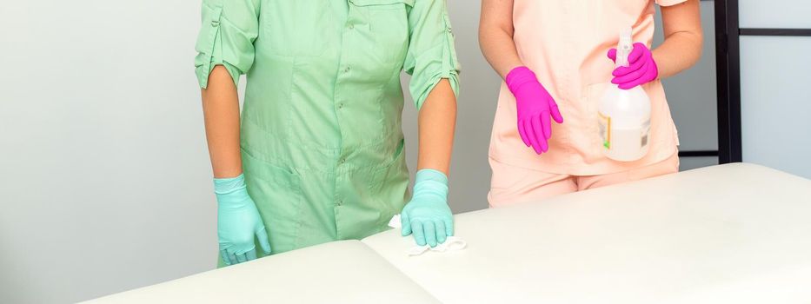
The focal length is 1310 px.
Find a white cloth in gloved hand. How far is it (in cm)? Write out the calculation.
Pixel: (440, 247)
Edge pixels: (388, 226), (463, 248)
Span in the image = √((463 - 388)² + (248 - 226)²) = 78 px
Actual span ≈ 17.5 cm
Depth = focal length × actual span / span in the image = 1310 × 17.5 / 78 = 293.9 cm
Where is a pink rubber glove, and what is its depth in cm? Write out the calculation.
Pixel: (533, 109)
Edge pixels: (520, 67), (546, 151)
Span in the image = √((546 - 520)² + (151 - 67)²) = 88 px
Actual span ≈ 22.7 cm
Depth = focal length × actual span / span in the image = 1310 × 22.7 / 88 = 337.9 cm
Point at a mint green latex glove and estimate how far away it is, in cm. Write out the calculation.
Pixel: (238, 221)
Edge pixels: (229, 178), (246, 261)
Span in the image = √((246 - 229)² + (261 - 178)²) = 85 px
Actual span ≈ 21.4 cm
Depth = focal length × actual span / span in the image = 1310 × 21.4 / 85 = 329.8 cm
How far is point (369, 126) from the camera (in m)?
3.450
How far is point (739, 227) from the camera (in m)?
3.031
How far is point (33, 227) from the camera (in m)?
4.305
